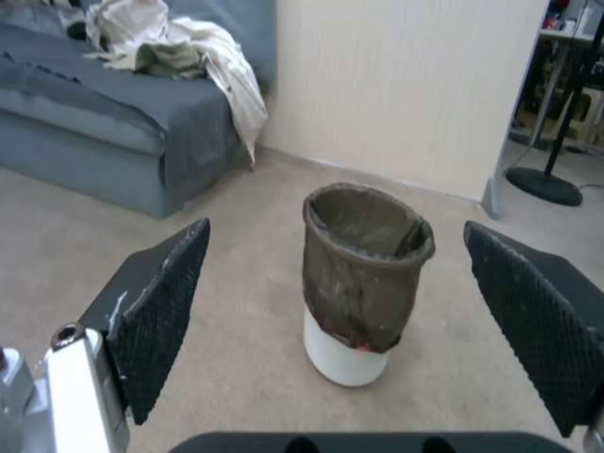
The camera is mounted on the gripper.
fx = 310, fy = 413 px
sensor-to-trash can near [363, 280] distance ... 522 mm.
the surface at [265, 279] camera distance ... 851 mm.
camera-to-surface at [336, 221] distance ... 705 mm.
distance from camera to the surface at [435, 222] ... 1267 mm.
